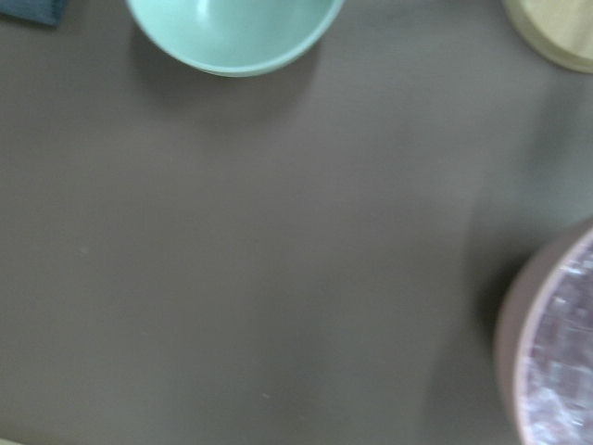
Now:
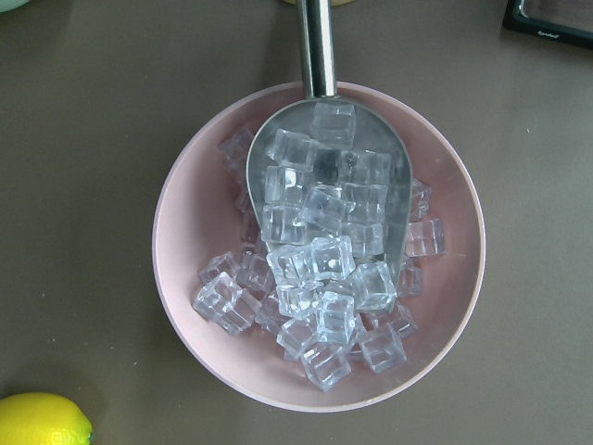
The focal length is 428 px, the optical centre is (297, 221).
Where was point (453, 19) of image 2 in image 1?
out of view
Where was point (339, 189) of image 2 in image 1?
out of view
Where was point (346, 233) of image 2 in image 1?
out of view
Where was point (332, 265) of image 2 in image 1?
out of view
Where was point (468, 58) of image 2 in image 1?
out of view
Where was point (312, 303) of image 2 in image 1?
out of view
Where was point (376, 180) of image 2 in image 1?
out of view
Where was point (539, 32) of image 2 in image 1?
out of view
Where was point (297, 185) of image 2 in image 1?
out of view
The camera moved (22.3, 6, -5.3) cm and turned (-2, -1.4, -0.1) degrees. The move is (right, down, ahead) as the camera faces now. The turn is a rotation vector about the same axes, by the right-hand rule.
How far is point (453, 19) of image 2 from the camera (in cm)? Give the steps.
Match in image 1: out of view, so can't triangulate
Depth by eye ≈ 34.3 cm
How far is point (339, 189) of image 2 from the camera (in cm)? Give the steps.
Match in image 1: out of view, so can't triangulate
Depth by eye ≈ 26.4 cm
